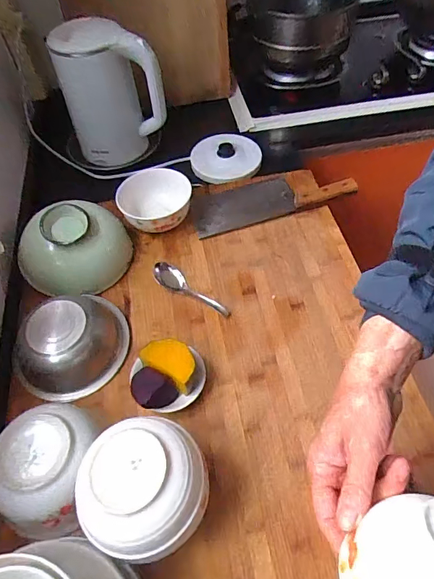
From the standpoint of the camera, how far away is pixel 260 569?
0.425m

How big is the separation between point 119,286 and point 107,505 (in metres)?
0.362

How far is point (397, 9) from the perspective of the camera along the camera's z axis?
3.566ft

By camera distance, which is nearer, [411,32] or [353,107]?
[353,107]

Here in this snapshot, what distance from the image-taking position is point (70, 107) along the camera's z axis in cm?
81.2

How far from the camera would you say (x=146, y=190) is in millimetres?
718

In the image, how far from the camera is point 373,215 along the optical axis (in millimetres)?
1089

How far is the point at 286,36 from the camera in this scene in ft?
2.977

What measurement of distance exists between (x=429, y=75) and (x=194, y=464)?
1.014 m

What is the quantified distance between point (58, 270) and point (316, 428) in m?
0.435

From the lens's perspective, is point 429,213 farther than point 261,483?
No

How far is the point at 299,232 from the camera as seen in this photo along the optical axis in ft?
2.303

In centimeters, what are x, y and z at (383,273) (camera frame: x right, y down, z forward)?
(14.7, -1.4, 36.4)

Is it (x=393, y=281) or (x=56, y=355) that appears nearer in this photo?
(x=393, y=281)

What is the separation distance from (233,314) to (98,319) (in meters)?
0.195

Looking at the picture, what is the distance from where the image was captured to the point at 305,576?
0.421 meters

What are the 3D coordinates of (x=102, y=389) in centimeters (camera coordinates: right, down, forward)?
(-15.5, 13.4, 55.5)

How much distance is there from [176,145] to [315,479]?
3.103 ft

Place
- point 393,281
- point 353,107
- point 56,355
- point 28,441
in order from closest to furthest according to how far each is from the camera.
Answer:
1. point 393,281
2. point 28,441
3. point 56,355
4. point 353,107

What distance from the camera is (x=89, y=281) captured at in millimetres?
650

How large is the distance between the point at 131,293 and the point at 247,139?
0.446 meters

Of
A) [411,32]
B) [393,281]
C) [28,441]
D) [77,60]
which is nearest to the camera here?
[393,281]

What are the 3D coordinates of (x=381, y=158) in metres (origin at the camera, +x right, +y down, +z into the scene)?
(0.395, -0.313, 0.989)
